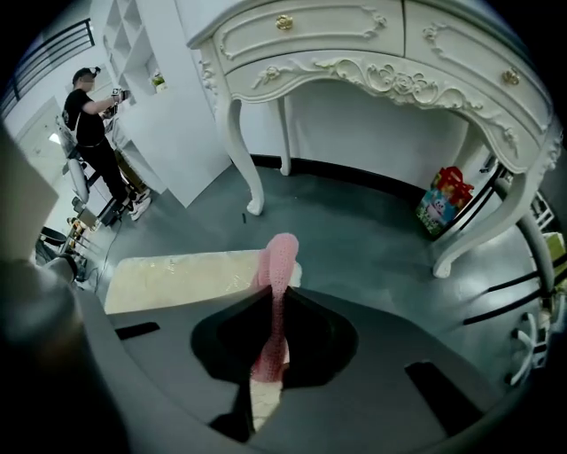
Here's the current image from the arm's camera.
Determine whether the pink cloth located at (276,258) or point (384,134) is closer to the camera. Answer: pink cloth located at (276,258)
Judging from the image, how far is the pink cloth located at (276,258) from point (400,266)? Answer in mm. Answer: 661
Estimate depth: point (387,149). Answer in mm. Answer: 529
What's the z-distance of point (405,231) from the camera? Answer in mm. Answer: 541
Point (400,266) and point (274,172): which is further from the camera? Answer: point (274,172)
